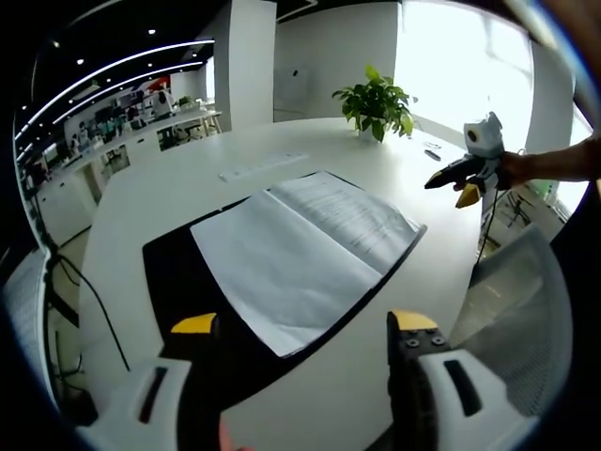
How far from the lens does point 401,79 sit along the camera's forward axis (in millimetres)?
1745

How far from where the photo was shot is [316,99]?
8.769ft

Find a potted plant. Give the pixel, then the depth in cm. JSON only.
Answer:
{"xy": [376, 102], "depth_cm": 71.0}

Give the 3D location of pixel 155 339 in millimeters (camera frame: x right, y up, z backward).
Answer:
(-192, -149, -171)

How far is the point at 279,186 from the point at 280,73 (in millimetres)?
3541

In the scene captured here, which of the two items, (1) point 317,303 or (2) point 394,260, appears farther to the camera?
(2) point 394,260

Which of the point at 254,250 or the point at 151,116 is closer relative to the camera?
the point at 254,250

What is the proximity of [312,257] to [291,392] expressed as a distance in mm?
190

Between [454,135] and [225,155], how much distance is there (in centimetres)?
235.1

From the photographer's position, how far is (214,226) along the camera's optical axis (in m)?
0.344

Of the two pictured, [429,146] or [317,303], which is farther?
[429,146]

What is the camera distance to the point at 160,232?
326mm

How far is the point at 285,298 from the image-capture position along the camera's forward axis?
0.791ft

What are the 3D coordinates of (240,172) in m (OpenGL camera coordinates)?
(-0.176, 0.150, -0.528)

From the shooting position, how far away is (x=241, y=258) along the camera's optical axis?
0.946 ft

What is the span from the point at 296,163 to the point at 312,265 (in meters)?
0.388

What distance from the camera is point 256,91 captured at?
2.381 meters

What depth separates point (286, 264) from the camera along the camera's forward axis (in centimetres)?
28.3
